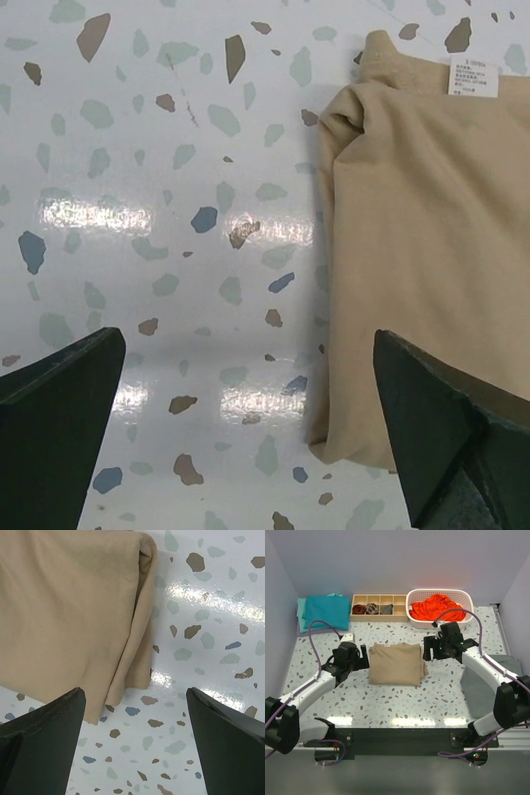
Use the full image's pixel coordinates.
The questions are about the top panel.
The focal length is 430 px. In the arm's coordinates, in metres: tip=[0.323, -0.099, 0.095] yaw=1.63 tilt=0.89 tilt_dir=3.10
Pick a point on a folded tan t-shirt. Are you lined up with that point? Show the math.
Folded tan t-shirt: pixel (474, 243)
Where the gripper would land if lowered vertically: (234, 319)
Gap right in the image ≈ 0.128 m
Gap up in the image ≈ 0.041 m
Image right, in the arm's axes = (cos(yaw), sin(yaw)) = (cos(1.63), sin(1.63)) = (-0.059, 0.998)
Image up, in the arm's axes = (-sin(yaw), cos(yaw)) = (-0.998, -0.059)
Move = gap right · image right + gap up · image up = 0.128 · (-0.059, 0.998) + 0.041 · (-0.998, -0.059) = (-0.048, 0.125) m
New position = tip + move = (0.323, -0.099) + (-0.048, 0.125) = (0.275, 0.026) m
Distance to move = √((-0.048)² + 0.125²) = 0.134 m
Lined up (within 0.02 m)? 0.134 ≥ 0.02, so no
